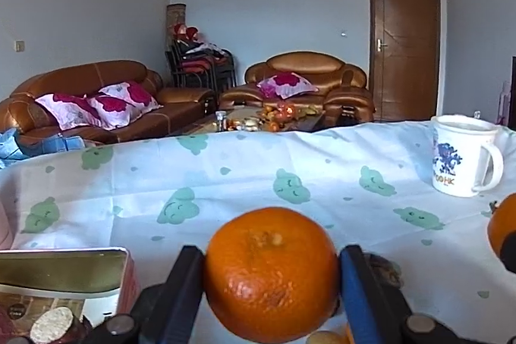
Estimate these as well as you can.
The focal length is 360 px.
How wide do my fingers need to spread to hold the orange seen at <273, 280>? 4.3 centimeters
From the camera, how far is the orange seen at <273, 280>? 10.2 centimeters
